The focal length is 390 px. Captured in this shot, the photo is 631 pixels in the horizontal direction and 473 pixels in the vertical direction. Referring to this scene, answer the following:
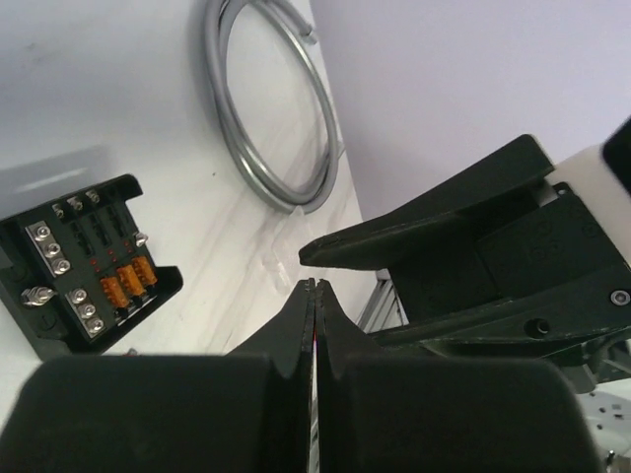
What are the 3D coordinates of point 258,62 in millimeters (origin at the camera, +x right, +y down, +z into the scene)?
(-67, -207, 453)

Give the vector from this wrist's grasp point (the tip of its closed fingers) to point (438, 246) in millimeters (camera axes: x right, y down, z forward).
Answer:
(73, -13, 59)

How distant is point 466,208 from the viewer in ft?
0.587

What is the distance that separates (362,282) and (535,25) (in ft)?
1.536

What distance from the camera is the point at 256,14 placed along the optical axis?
1.504ft

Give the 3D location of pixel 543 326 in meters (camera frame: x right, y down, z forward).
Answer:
(0.092, 0.036, 0.154)

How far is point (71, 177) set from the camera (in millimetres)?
242

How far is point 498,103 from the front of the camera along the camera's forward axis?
0.598 m

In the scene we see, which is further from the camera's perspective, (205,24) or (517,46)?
(517,46)

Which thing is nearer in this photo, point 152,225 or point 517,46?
point 152,225

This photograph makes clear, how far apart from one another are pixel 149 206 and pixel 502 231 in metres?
0.243

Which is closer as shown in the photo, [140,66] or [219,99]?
[140,66]

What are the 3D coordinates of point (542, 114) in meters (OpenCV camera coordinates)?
(0.346, -0.188, 0.582)

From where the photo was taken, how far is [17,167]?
21.6 centimetres

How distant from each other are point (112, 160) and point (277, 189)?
7.10 inches

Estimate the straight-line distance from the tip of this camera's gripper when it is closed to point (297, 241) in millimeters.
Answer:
332

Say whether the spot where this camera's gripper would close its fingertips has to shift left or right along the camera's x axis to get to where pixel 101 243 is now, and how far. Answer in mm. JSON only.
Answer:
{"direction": "left", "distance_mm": 121}

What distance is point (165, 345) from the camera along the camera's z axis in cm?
29.0

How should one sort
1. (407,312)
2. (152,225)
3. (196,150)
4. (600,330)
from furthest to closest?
(196,150)
(152,225)
(407,312)
(600,330)

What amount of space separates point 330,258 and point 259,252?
0.247 meters

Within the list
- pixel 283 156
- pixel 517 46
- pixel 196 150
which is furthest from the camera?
pixel 517 46

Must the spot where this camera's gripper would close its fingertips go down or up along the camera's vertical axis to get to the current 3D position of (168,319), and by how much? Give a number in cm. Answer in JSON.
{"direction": "down", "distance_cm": 4.5}

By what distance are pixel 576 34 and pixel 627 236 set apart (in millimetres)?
516

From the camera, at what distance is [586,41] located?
0.531m

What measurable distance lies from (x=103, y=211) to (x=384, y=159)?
0.540m

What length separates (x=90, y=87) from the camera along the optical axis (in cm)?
26.1

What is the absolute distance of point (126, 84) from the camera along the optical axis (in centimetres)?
28.7
